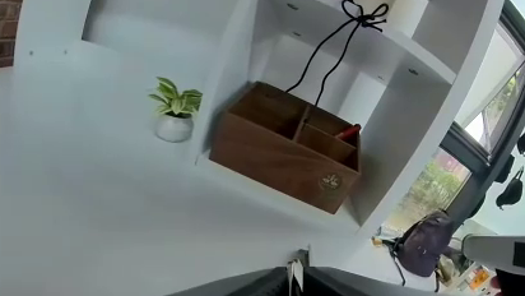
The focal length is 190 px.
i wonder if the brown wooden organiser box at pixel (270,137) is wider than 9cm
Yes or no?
yes

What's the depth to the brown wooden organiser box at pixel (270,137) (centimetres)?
roughly 22.9cm

